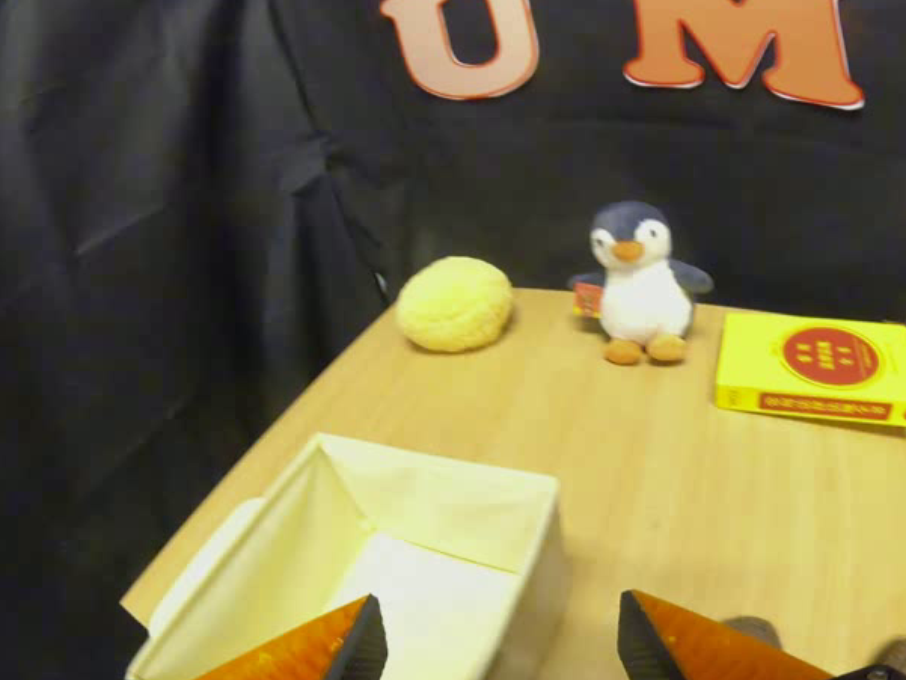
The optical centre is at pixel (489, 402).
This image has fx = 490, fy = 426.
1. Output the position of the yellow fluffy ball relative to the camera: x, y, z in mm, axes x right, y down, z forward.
-51, -150, 641
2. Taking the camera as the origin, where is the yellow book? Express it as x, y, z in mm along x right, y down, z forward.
376, -45, 473
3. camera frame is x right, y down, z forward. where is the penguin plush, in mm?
185, -169, 589
